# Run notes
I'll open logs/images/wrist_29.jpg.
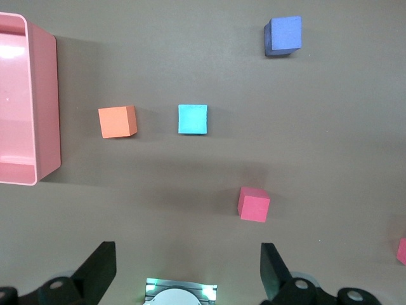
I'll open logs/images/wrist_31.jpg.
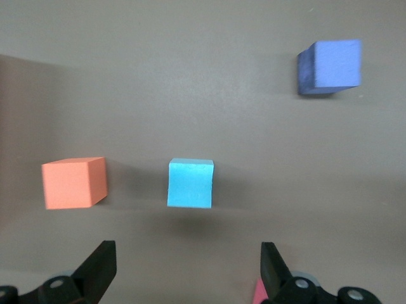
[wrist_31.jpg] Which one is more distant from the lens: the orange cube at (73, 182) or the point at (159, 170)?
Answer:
point at (159, 170)
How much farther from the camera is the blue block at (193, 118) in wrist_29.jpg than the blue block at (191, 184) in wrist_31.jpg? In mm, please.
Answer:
186
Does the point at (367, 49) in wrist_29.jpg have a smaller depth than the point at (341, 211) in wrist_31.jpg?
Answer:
No
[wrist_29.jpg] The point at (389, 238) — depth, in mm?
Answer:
641
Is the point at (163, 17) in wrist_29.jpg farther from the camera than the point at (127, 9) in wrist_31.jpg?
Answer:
Yes
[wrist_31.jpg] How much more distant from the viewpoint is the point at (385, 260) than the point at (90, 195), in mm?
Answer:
77
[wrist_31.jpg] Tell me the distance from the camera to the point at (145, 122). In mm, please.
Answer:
379
